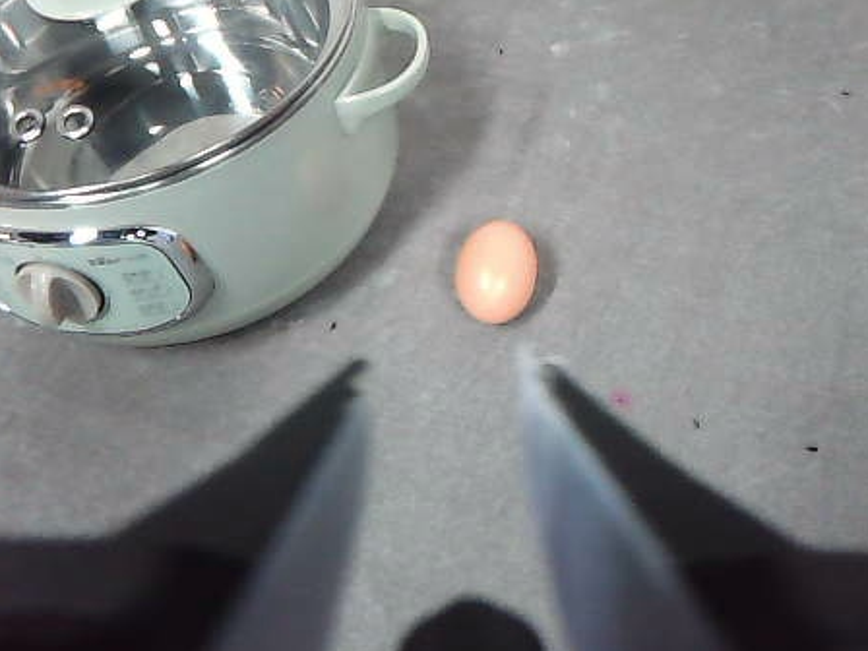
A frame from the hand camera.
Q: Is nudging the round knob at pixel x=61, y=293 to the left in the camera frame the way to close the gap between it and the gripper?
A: No
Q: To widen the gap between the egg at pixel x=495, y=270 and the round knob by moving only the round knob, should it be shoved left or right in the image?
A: Left
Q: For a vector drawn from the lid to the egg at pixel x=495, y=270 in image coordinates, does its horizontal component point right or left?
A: Right
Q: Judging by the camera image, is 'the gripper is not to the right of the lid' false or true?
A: False
